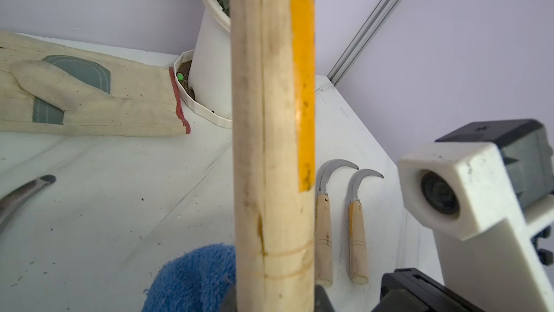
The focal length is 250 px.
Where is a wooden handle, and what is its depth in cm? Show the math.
Position in the image: (358, 247)
Opposite edges: (356, 200), (359, 284)
Size in pixels = √((359 - 356)² + (284 - 200)²) = 84 px
True size ≈ 12.8 cm
Distance from the camera = focal length × true size / size in pixels = 250 × 12.8 / 84 = 38.1 cm
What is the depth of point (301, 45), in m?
0.061
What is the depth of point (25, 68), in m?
0.258
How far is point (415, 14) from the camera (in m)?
0.626
